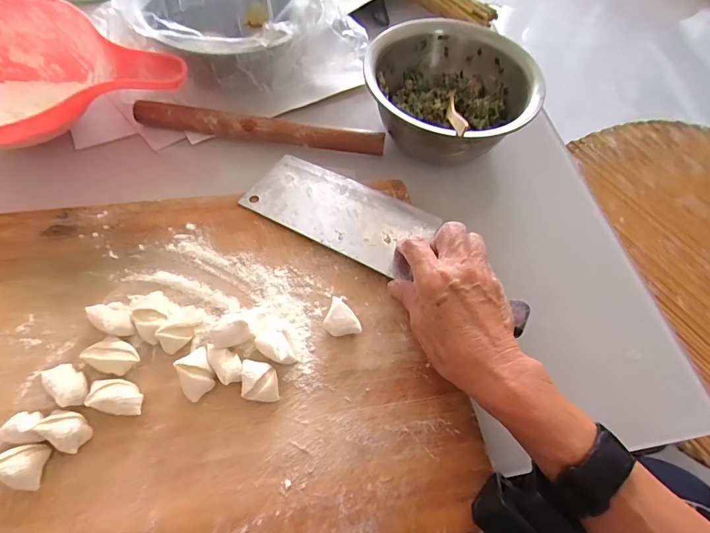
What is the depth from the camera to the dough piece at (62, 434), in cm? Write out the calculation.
Edge pixels: (42, 419), (77, 452)
Actual size across the line of sight ≈ 3.3 cm
Size in pixels = √((77 − 42)² + (452 − 419)²) = 48 px
Focal length ≈ 410 px
Distance from the camera = focal length × actual size / size in pixels = 410 × 3.3 / 48 = 28.2 cm
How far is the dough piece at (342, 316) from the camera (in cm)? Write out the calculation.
Edge pixels: (336, 296), (336, 337)
Actual size across the line of sight ≈ 3.3 cm
Size in pixels = 337 − 296 = 41 px
Distance from the camera = focal length × actual size / size in pixels = 410 × 3.3 / 41 = 33.0 cm
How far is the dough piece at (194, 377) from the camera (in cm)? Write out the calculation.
Edge pixels: (183, 357), (199, 400)
Actual size across the line of sight ≈ 3.4 cm
Size in pixels = √((199 − 183)² + (400 − 357)²) = 46 px
Distance from the camera = focal length × actual size / size in pixels = 410 × 3.4 / 46 = 30.3 cm
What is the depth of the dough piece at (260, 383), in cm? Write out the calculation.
Edge pixels: (260, 361), (260, 402)
Actual size across the line of sight ≈ 3.0 cm
Size in pixels = 402 − 361 = 41 px
Distance from the camera = focal length × actual size / size in pixels = 410 × 3.0 / 41 = 30.0 cm
